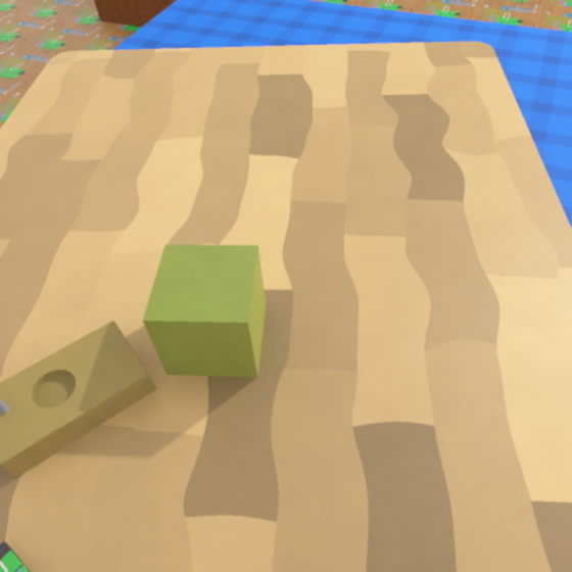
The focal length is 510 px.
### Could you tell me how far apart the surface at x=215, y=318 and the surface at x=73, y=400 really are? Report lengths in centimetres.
8.2 centimetres

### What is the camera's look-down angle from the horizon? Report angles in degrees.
50 degrees

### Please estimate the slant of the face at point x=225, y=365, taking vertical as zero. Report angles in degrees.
0 degrees

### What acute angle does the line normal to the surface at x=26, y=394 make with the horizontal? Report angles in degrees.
89 degrees

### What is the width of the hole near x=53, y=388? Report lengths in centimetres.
2.1 centimetres

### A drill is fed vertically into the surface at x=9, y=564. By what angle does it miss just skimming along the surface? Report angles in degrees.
81 degrees

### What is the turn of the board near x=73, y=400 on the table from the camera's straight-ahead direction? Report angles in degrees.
57 degrees

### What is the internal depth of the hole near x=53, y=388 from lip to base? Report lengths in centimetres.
0.5 centimetres

